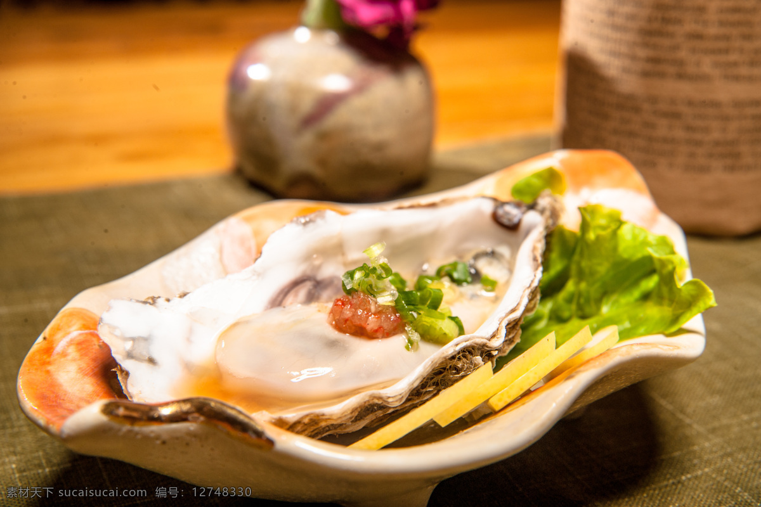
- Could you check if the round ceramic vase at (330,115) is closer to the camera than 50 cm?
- Yes.
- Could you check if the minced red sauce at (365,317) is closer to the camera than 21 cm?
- No.
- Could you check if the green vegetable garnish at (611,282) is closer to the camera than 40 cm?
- Yes.
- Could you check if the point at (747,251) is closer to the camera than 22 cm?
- No.
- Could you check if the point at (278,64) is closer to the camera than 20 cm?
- No.
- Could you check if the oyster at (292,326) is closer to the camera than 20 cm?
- No.
